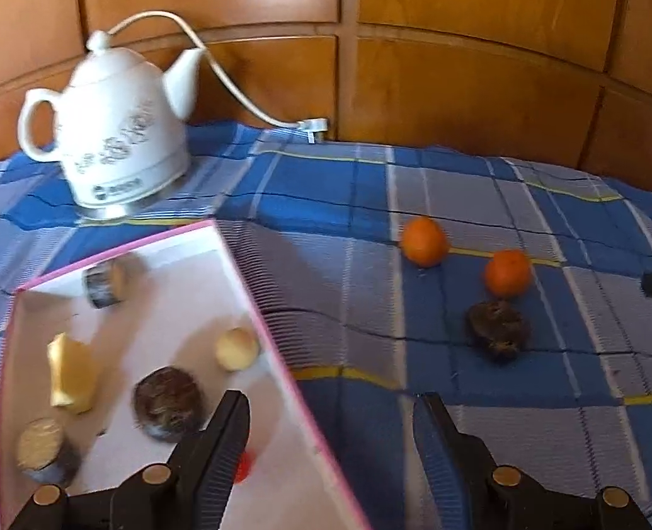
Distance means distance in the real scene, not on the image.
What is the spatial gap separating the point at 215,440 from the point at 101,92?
0.363 meters

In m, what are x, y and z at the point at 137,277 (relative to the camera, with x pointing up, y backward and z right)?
(-0.008, -0.294, -0.155)

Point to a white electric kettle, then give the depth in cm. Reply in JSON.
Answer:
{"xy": [116, 136], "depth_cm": 32.3}

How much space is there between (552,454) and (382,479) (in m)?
0.114

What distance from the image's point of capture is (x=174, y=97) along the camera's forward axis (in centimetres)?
36.0

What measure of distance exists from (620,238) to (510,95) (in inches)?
9.51

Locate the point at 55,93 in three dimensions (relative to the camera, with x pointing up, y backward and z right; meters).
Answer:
(0.196, -0.318, -0.294)

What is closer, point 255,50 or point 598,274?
point 598,274

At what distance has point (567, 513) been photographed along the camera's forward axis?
2.32 inches

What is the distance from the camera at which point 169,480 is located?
6.9cm

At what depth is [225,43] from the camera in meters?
0.443

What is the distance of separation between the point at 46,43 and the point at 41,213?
1.004 feet

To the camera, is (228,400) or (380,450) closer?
(228,400)

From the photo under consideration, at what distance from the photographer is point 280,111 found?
1.669 ft

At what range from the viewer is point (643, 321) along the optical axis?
0.272 m

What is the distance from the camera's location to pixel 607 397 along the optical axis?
21.5 cm

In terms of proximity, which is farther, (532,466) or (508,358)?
(508,358)

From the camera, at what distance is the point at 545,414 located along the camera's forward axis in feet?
0.688
